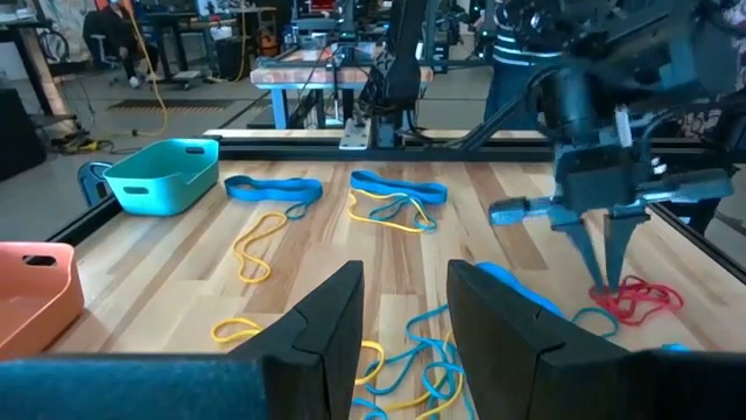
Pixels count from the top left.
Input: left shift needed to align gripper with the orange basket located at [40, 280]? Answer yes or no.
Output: Yes.
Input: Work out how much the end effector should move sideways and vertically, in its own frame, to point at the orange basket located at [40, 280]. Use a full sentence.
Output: To line the gripper up with the orange basket located at [40, 280] in its own frame, it should move 0.325 metres to the left and 0.123 metres down.
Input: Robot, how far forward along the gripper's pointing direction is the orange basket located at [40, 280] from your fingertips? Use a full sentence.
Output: Depth-wise, along the approach, the orange basket located at [40, 280] lies in front of the fingers by 0.209 metres.
